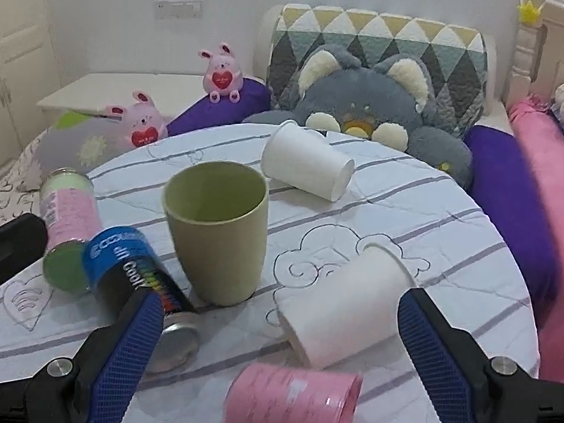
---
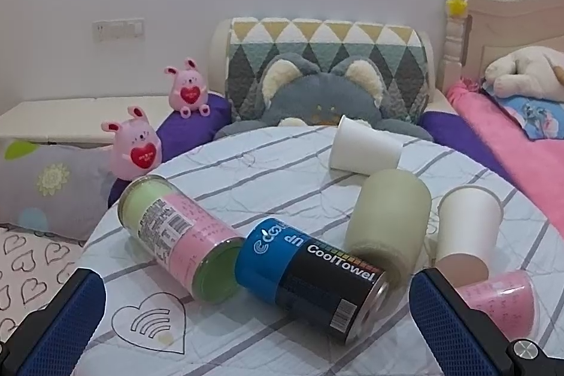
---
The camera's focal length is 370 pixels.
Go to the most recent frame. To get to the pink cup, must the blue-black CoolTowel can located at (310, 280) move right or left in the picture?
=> Right
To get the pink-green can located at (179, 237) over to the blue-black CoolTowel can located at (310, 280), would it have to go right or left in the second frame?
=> Right
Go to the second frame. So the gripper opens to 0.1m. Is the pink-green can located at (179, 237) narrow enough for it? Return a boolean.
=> True
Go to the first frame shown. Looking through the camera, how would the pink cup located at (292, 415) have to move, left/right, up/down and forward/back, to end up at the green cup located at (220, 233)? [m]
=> Left by 0.046m, up by 0.092m, forward by 0.071m
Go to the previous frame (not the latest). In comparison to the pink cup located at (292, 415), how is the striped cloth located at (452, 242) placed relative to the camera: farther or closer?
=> Farther
